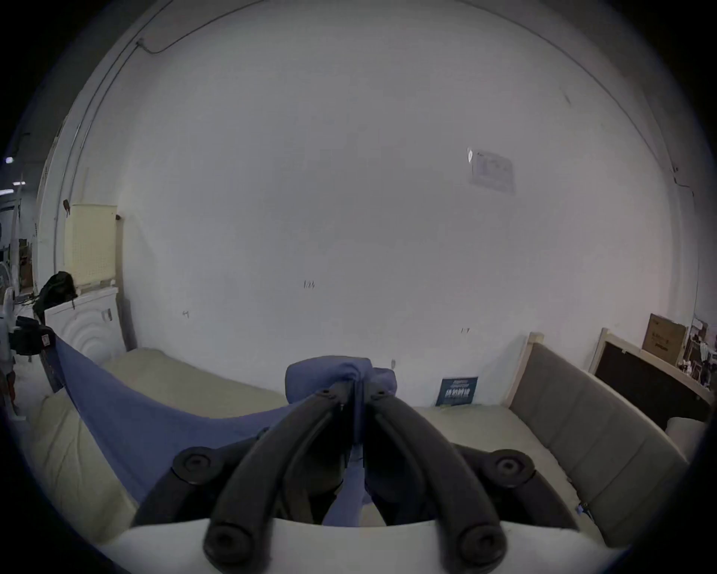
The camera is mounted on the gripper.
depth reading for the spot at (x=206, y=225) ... 71.8 cm.
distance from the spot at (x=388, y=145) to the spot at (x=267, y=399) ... 107.8 cm.
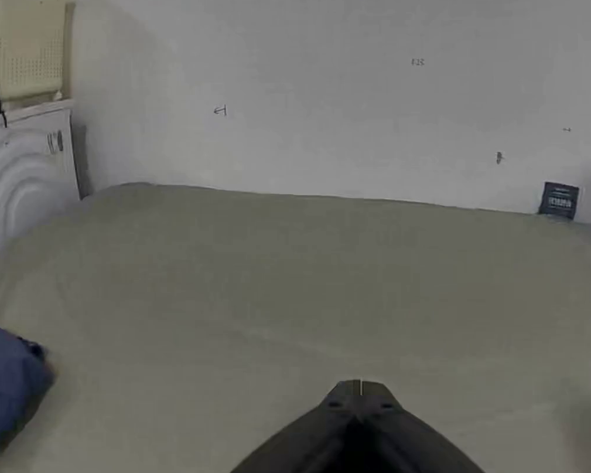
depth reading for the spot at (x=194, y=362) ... 39.6 cm.
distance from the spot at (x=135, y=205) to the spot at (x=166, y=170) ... 28.2 cm.
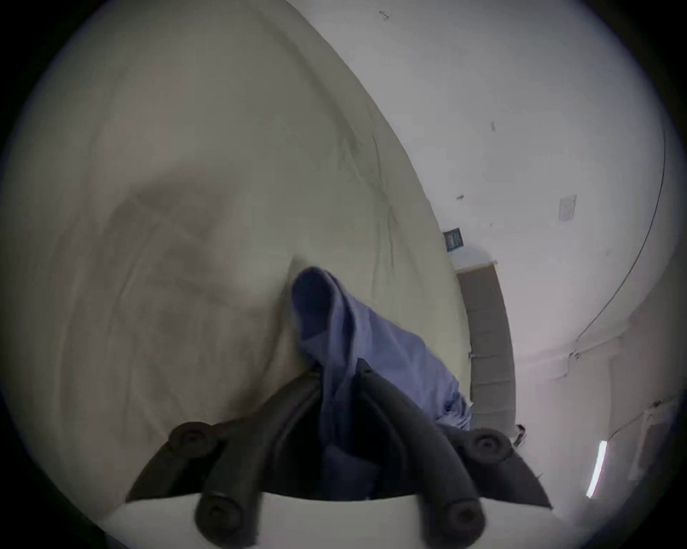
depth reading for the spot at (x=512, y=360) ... 80.2 cm.
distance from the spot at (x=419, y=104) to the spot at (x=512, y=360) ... 135.5 cm.
